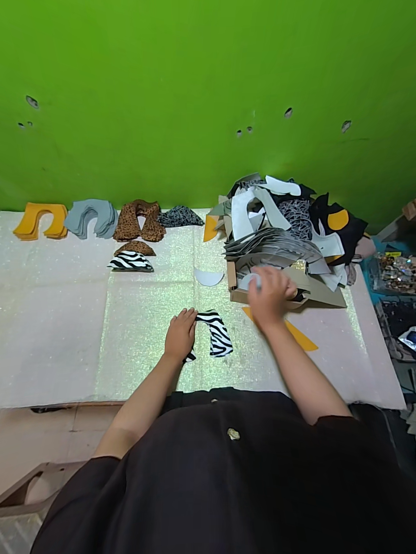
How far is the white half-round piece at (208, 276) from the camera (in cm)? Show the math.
Edges: (194, 273), (223, 278)
Physical span ≈ 9.0 cm
Span in pixels = √((223 - 194)² + (278 - 273)²) = 29 px
Focal length ≈ 220 px
Depth = focal length × physical span / span in pixels = 220 × 9.0 / 29 = 68.3 cm
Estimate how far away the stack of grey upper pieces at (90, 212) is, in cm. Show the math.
Edges: (65, 219), (118, 219)
Physical span ≈ 17.8 cm
Span in pixels = 118 - 65 = 53 px
Depth = focal length × physical span / span in pixels = 220 × 17.8 / 53 = 73.9 cm
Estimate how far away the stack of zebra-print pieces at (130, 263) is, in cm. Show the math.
Edges: (107, 265), (152, 266)
Physical span ≈ 13.9 cm
Span in pixels = √((152 - 107)² + (266 - 265)²) = 45 px
Depth = focal length × physical span / span in pixels = 220 × 13.9 / 45 = 68.0 cm
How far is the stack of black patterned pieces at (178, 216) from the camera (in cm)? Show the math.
Edges: (158, 221), (201, 218)
Physical span ≈ 15.1 cm
Span in pixels = √((201 - 158)² + (221 - 218)²) = 43 px
Depth = focal length × physical span / span in pixels = 220 × 15.1 / 43 = 77.3 cm
